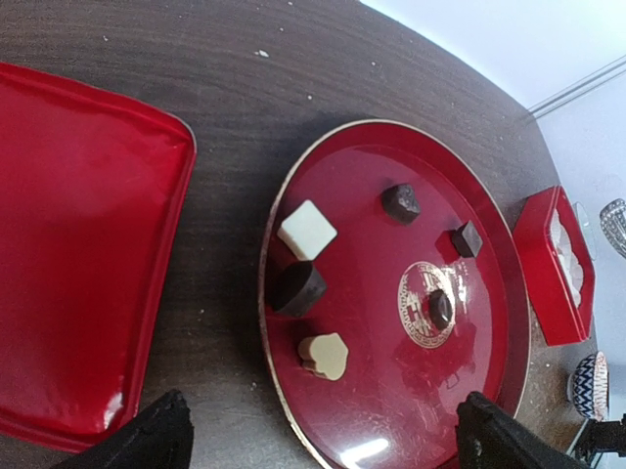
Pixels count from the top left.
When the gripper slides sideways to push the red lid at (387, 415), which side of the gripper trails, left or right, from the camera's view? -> left
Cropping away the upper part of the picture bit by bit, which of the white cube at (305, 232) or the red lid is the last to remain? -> the red lid
